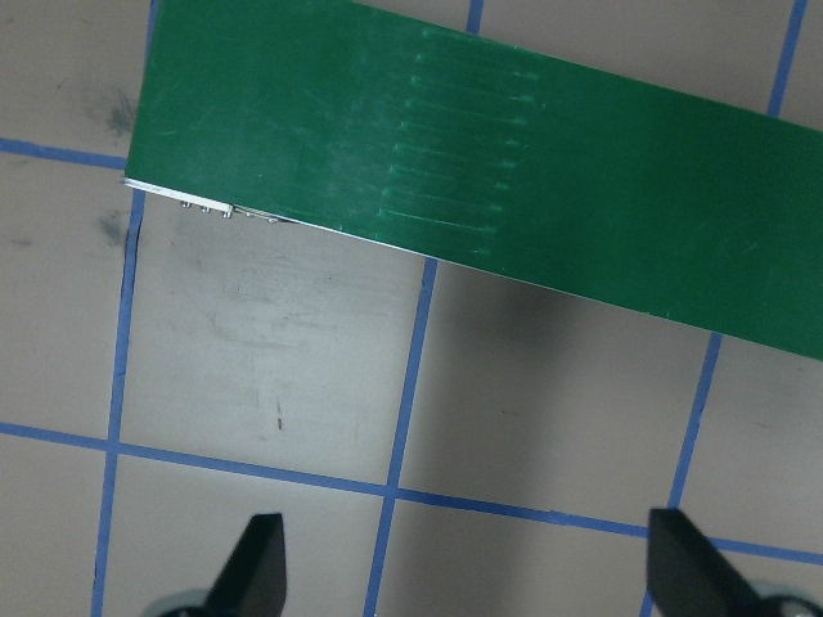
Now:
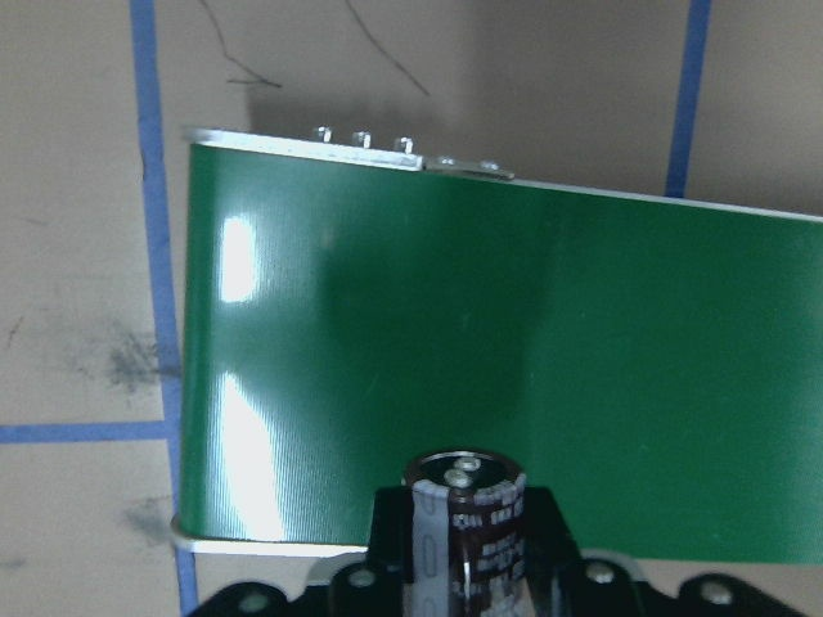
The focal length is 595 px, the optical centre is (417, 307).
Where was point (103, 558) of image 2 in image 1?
[79, 250]
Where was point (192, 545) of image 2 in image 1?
[128, 182]
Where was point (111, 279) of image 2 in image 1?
[121, 62]
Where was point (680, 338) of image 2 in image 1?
[422, 104]
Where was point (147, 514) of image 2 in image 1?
[112, 222]
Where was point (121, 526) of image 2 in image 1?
[95, 228]
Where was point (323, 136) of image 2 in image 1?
out of view
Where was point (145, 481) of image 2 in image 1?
[116, 199]
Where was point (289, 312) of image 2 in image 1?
[204, 50]
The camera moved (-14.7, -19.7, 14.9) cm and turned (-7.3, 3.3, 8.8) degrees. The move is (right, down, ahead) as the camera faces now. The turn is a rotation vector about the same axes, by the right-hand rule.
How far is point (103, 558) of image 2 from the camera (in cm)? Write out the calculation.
In image 1: (79, 250)
Lens distortion: small
Without the rotation = (79, 250) rotated by (7.3, -3.3, -8.8) degrees = (15, 227)
Disparity in y = 227 - 558 = -331 px
Pixels from centre = 227 - 307 = -80 px
Depth = (focal length * move down - pixels from centre * move ahead) / disparity = (595 * (-19.7) - (-80) * 14.9) / (-331) = (-11721.5 - (-1192)) / (-331) = -10529.5 / (-331) = 31.8 cm
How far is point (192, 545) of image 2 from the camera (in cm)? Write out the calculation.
In image 1: (128, 182)
Lens distortion: small
Without the rotation = (128, 182) rotated by (7.3, -3.3, -8.8) degrees = (51, 147)
Disparity in y = 147 - 545 = -398 px
Pixels from centre = 147 - 307 = -160 px
Depth = (focal length * move down - pixels from centre * move ahead) / disparity = (595 * (-19.7) - (-160) * 14.9) / (-398) = (-11721.5 - (-2384)) / (-398) = -9337.5 / (-398) = 23.5 cm
